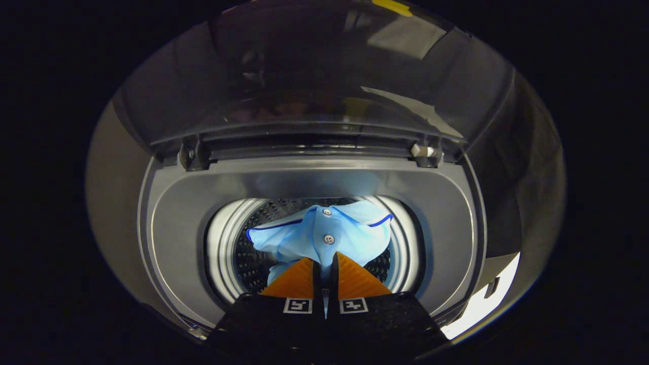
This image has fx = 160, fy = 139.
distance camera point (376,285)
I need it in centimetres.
approximately 8.2 cm

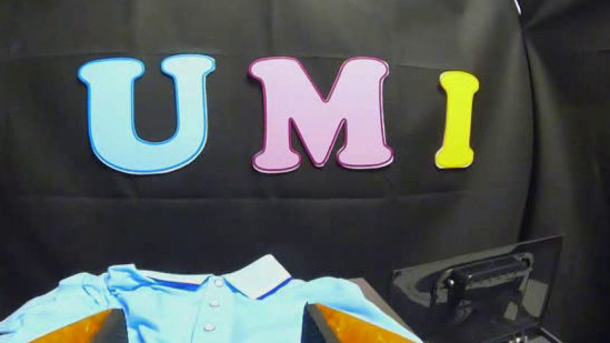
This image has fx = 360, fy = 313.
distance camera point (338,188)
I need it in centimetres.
approximately 89.1 cm

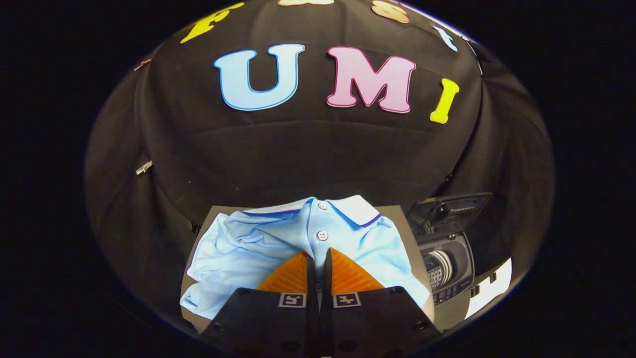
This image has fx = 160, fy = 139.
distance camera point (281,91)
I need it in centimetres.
approximately 46.7 cm

